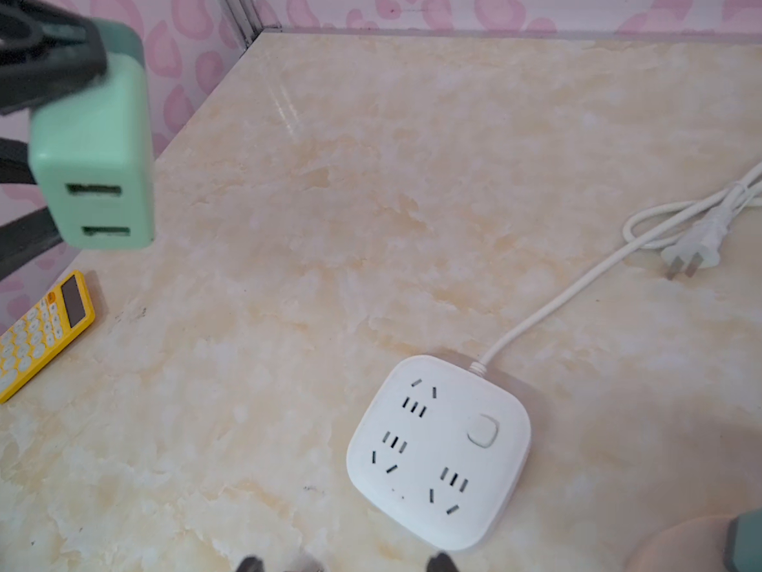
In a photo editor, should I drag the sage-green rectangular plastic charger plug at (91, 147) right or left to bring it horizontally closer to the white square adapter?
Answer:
right
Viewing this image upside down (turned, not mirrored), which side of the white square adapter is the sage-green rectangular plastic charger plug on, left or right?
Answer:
right
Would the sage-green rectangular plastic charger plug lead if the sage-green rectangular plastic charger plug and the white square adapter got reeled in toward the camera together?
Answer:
yes
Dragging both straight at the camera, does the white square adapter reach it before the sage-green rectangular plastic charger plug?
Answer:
no
